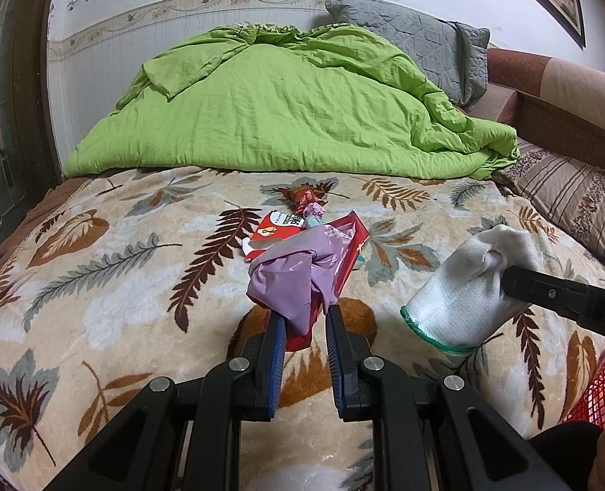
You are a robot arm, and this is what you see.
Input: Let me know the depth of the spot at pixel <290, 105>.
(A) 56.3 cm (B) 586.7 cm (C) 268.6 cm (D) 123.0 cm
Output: A
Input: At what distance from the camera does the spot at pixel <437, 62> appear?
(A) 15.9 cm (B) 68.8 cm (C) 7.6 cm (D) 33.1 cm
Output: B
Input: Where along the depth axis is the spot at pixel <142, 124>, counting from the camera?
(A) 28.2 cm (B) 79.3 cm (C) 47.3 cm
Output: C
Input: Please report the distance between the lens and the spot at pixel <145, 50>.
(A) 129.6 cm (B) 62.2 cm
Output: B
